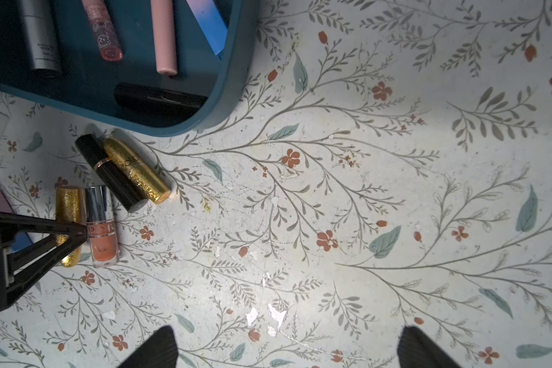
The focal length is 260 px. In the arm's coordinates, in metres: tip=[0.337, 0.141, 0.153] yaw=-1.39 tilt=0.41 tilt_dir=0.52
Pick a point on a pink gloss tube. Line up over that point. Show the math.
Pink gloss tube: pixel (101, 25)
Going straight down, the gripper lands at: (315, 241)
Error right in the image ≈ -0.185 m
Error up in the image ≈ 0.175 m
Image right, in the arm's axes = (cos(yaw), sin(yaw)) = (cos(-1.39), sin(-1.39)) = (0.180, -0.984)
Image up, in the arm's axes = (-sin(yaw), cos(yaw)) = (0.984, 0.180)
Move = error right × image right + error up × image up = -0.185 × (0.180, -0.984) + 0.175 × (0.984, 0.180) = (0.139, 0.214) m
Target = tip + move = (0.337, 0.141) + (0.139, 0.214) = (0.476, 0.355) m
Distance to move = √(0.139² + 0.214²) = 0.255 m
Lined up before moving (within 0.02 m)? 0.255 ≥ 0.02, so no
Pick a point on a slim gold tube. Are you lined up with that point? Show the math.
Slim gold tube: pixel (125, 158)
Going straight down, the gripper lands at: (315, 241)
Error right in the image ≈ -0.172 m
Error up in the image ≈ 0.069 m
Image right, in the arm's axes = (cos(yaw), sin(yaw)) = (cos(-1.39), sin(-1.39)) = (0.180, -0.984)
Image up, in the arm's axes = (-sin(yaw), cos(yaw)) = (0.984, 0.180)
Move = error right × image right + error up × image up = -0.172 × (0.180, -0.984) + 0.069 × (0.984, 0.180) = (0.037, 0.182) m
Target = tip + move = (0.337, 0.141) + (0.037, 0.182) = (0.374, 0.323) m
Distance to move = √(0.037² + 0.182²) = 0.186 m
Lined up (within 0.02 m)? 0.186 ≥ 0.02, so no
